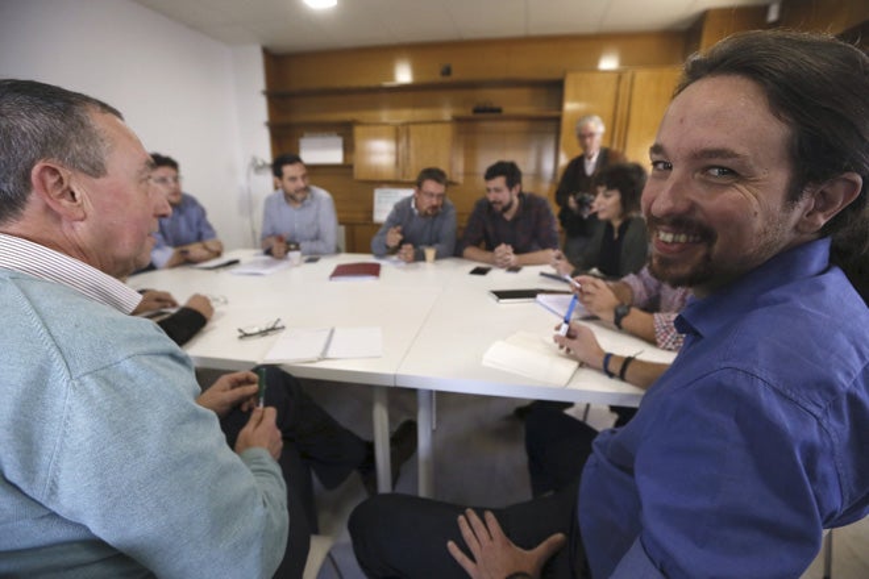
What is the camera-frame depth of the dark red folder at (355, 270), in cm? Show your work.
Opposite edges: (332, 271), (380, 269)
True size parallel to the image plane ≈ 26.3 cm
Size in the image = sqrt((380 - 332)^2 + (271 - 269)^2) = 48 px
Focal length ≈ 380 px
Distance = focal length * true size / size in the image = 380 * 26.3 / 48 = 208.2 cm
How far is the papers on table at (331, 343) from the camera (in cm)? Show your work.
Opposite edges: (271, 346), (383, 342)
True size parallel to the image plane ≈ 35.3 cm
Size in the image = sqrt((383 - 271)^2 + (346 - 342)^2) = 112 px
Distance = focal length * true size / size in the image = 380 * 35.3 / 112 = 119.8 cm
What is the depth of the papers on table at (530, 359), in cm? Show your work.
Opposite edges: (490, 345), (576, 370)
True size parallel to the image plane ≈ 25.5 cm
Size in the image = sqrt((576 - 490)^2 + (370 - 345)^2) = 90 px
Distance = focal length * true size / size in the image = 380 * 25.5 / 90 = 107.7 cm
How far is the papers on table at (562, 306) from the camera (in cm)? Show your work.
Opposite edges: (535, 299), (592, 317)
True size parallel to the image plane ≈ 23.6 cm
Size in the image = sqrt((592 - 535)^2 + (317 - 299)^2) = 60 px
Distance = focal length * true size / size in the image = 380 * 23.6 / 60 = 149.5 cm
